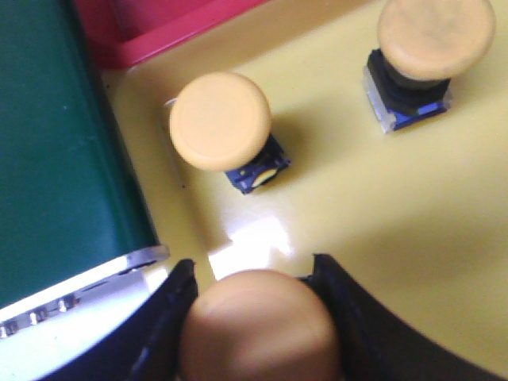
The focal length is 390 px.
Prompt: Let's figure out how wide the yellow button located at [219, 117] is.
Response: 3.9 centimeters.

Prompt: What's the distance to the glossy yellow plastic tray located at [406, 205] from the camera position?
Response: 20.1 centimeters.

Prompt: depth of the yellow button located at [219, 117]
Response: 14.8 centimeters.

